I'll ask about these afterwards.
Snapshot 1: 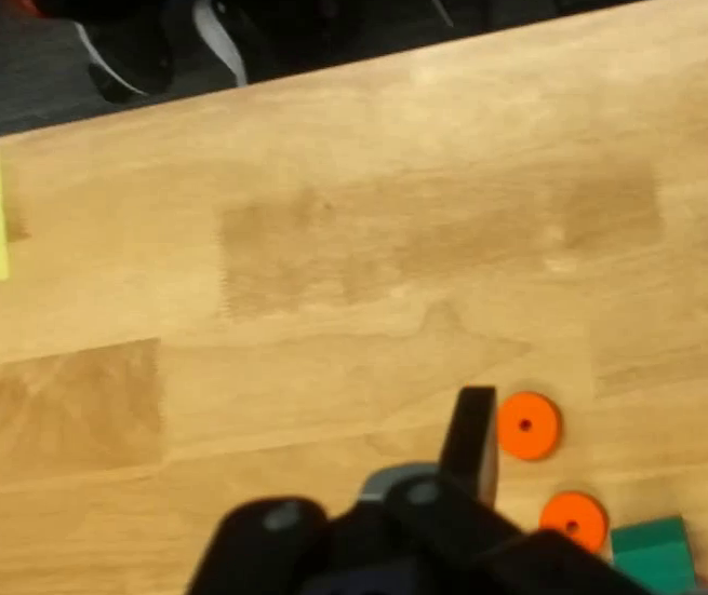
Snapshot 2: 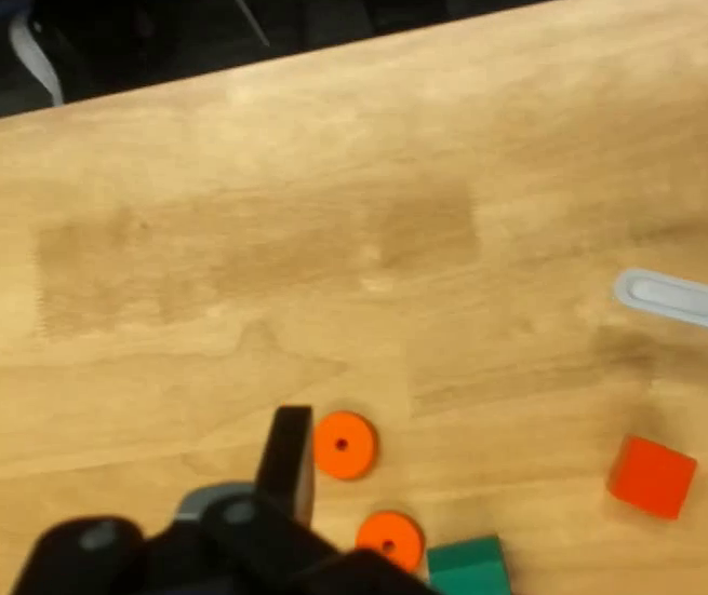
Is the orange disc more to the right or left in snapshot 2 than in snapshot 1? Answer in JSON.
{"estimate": "left"}

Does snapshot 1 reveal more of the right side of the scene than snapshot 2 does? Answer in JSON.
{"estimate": "no"}

